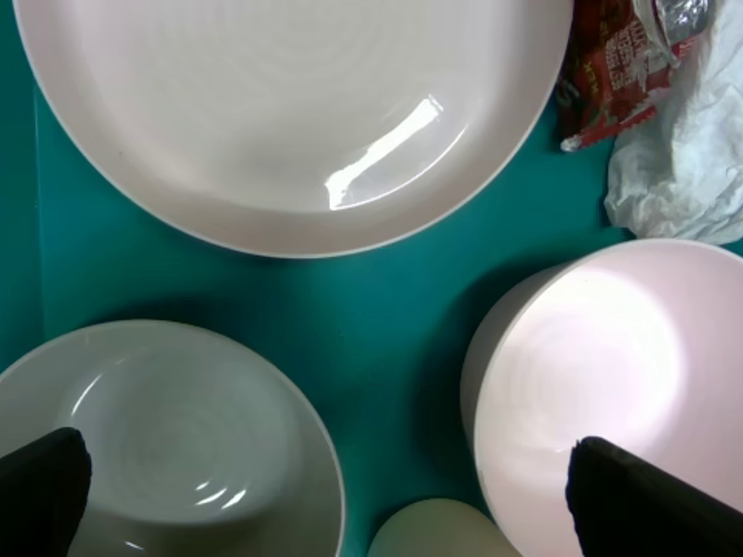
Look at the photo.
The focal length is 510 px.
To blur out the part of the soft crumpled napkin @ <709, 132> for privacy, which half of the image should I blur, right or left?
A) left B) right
B) right
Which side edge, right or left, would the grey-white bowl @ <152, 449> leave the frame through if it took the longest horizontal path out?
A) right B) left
A) right
